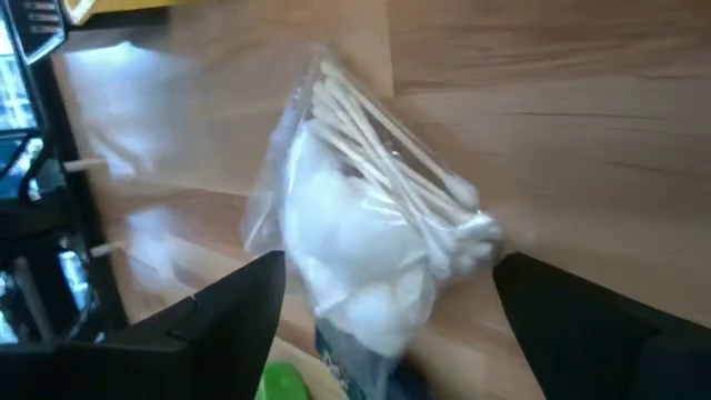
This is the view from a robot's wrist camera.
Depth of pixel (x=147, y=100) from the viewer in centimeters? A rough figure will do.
around 27 cm
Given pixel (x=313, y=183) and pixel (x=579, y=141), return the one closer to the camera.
pixel (x=579, y=141)
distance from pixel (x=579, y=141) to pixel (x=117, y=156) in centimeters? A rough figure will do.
around 39 cm
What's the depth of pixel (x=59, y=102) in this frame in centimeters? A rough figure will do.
around 41 cm
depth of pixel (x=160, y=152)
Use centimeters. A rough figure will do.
around 27 cm
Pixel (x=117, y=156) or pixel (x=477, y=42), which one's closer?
pixel (x=477, y=42)
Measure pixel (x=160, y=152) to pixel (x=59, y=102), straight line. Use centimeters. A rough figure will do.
around 25 cm
